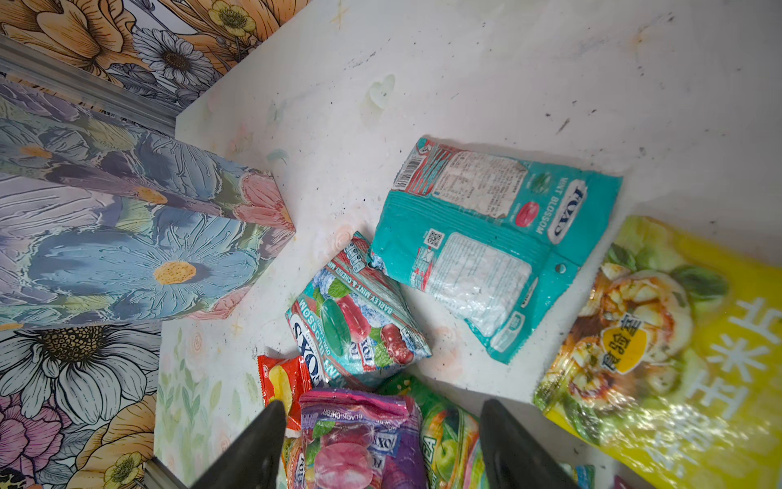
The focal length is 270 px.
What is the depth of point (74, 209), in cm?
20.3
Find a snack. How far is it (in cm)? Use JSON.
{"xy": [493, 226], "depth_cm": 18.7}
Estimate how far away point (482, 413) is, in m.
0.091
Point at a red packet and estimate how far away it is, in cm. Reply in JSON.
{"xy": [286, 382], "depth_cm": 31.0}
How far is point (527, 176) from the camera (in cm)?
19.0
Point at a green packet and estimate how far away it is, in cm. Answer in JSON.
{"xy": [449, 426], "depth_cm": 20.1}
